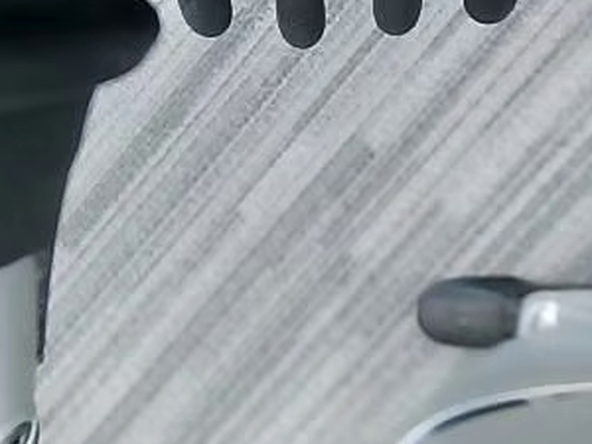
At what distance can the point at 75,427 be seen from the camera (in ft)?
2.203

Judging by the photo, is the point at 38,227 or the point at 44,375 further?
the point at 44,375

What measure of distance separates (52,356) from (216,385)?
18.5cm

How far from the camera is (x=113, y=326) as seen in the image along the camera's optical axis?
66.1 cm

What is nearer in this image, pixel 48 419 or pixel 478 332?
pixel 478 332

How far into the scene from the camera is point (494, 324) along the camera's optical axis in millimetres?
565

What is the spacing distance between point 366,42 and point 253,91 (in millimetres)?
122

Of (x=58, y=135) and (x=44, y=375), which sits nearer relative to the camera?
(x=58, y=135)

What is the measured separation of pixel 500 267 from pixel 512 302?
3.5 cm

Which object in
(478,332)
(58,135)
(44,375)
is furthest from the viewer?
(44,375)

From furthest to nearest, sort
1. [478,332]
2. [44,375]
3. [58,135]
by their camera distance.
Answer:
[44,375] → [478,332] → [58,135]

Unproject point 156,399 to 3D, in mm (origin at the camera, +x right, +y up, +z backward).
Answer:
(-143, -180, -653)

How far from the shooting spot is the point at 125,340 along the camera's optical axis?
65.8 cm

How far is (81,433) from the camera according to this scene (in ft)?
2.200

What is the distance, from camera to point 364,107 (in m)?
0.599

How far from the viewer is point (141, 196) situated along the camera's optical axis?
651mm

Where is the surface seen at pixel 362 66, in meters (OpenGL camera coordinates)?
(0.064, 0.152, -0.597)

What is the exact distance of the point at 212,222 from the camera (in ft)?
2.085

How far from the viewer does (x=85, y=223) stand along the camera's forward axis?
665 millimetres

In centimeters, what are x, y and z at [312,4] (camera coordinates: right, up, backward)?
(0.5, 6.4, -17.8)

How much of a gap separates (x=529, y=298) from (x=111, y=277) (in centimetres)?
41.1

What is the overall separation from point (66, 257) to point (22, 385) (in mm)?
622

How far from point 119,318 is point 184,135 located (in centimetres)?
20.4
